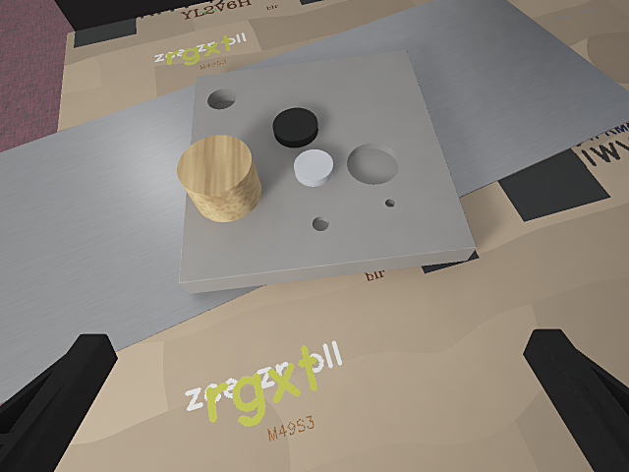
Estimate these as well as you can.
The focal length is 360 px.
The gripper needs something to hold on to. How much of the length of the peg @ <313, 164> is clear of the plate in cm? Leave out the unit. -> 0.8
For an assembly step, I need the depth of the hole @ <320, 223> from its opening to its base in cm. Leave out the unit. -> 0.5
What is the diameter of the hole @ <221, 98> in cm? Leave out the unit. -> 2.6
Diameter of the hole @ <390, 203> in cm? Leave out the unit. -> 0.7
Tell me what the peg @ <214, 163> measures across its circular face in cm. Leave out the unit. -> 5.1
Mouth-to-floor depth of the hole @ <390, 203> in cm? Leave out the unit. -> 0.5
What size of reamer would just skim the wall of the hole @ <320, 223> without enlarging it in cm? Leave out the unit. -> 1.2
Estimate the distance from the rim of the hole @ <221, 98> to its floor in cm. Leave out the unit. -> 1.3
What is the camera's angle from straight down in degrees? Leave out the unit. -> 28
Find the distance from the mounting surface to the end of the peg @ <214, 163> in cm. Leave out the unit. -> 3.5
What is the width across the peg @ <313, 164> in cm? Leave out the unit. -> 3.0
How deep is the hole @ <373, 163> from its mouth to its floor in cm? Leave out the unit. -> 0.7
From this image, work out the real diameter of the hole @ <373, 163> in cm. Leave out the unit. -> 4.0
